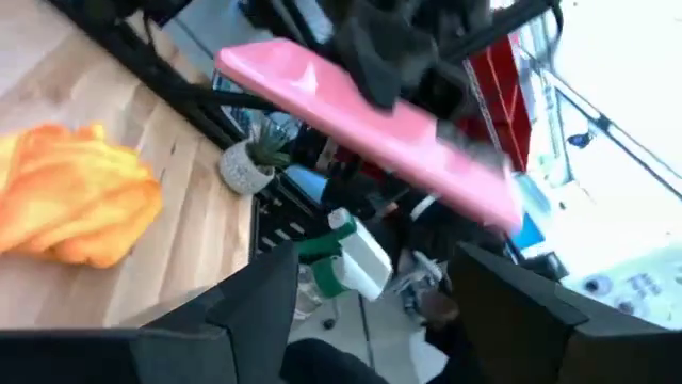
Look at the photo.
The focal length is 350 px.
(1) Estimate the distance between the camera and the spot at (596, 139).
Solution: 363.3 cm
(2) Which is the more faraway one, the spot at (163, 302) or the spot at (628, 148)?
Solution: The spot at (628, 148)
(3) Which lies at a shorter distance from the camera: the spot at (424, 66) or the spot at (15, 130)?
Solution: The spot at (424, 66)
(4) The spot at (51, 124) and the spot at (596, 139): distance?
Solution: 446.1 cm
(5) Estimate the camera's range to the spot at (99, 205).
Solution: 33.0 cm
